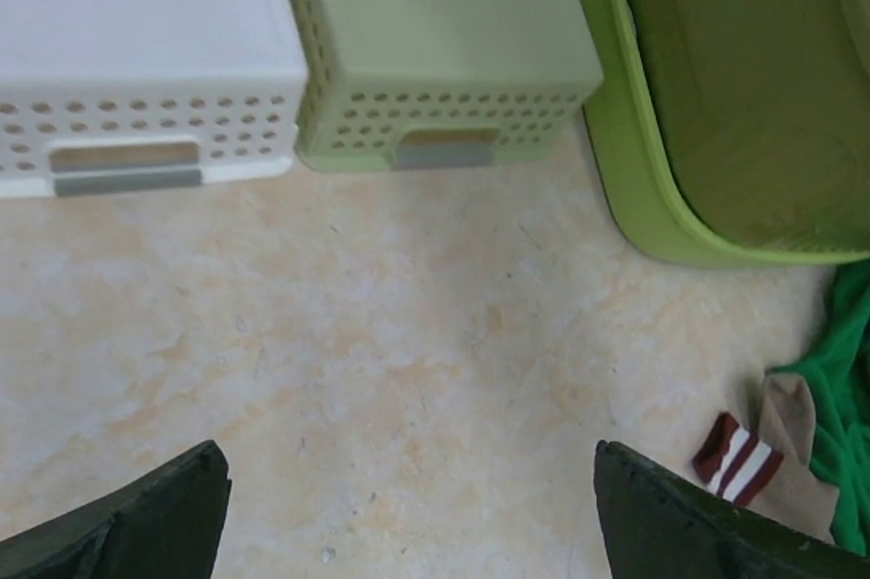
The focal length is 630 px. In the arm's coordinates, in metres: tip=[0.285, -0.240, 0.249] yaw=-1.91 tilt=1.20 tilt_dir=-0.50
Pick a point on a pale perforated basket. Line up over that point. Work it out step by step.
Pale perforated basket: at (71, 93)
Going straight down, the gripper lands at: (269, 523)
Gap right in the image ≈ -0.118 m
Gap up in the image ≈ 0.188 m
Image right, in the arm's axes = (cos(yaw), sin(yaw)) = (cos(-1.91), sin(-1.91)) = (-0.333, -0.943)
Image up, in the arm's axes = (-sin(yaw), cos(yaw)) = (0.943, -0.333)
Move = gap right × image right + gap up × image up = -0.118 × (-0.333, -0.943) + 0.188 × (0.943, -0.333) = (0.217, 0.049) m
Target = tip + move = (0.285, -0.240) + (0.217, 0.049) = (0.502, -0.191) m
Distance to move = √(0.217² + 0.049²) = 0.222 m
Lined up before the move (within 0.02 m)? 0.222 ≥ 0.02, so no
